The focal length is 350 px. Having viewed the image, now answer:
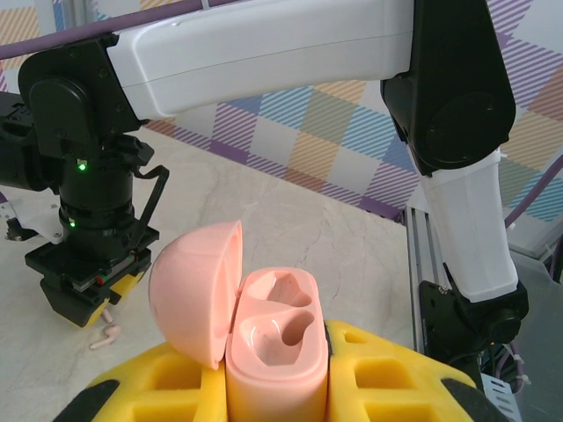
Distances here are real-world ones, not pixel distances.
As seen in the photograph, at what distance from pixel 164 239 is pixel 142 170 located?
6.54 inches

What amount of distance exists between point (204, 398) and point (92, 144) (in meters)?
0.22

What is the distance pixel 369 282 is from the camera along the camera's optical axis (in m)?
0.53

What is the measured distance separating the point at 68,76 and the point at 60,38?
32mm

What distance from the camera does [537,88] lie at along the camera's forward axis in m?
0.55

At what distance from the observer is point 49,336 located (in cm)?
34.9

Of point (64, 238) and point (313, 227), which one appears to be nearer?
point (64, 238)

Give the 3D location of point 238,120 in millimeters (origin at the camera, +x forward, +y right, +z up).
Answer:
(715, -78, 191)

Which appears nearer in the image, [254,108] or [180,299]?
[180,299]

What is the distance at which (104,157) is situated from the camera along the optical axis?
0.826 ft

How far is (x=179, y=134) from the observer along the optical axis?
0.77 meters

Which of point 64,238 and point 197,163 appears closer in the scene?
point 64,238

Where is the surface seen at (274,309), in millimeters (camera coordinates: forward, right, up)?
(77, -1, -22)

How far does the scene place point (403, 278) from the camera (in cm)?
55.4

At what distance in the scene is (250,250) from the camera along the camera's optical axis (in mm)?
514

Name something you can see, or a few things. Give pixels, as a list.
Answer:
- pink case [274,364]

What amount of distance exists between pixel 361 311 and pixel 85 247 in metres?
0.35

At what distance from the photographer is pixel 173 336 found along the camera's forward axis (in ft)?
0.20
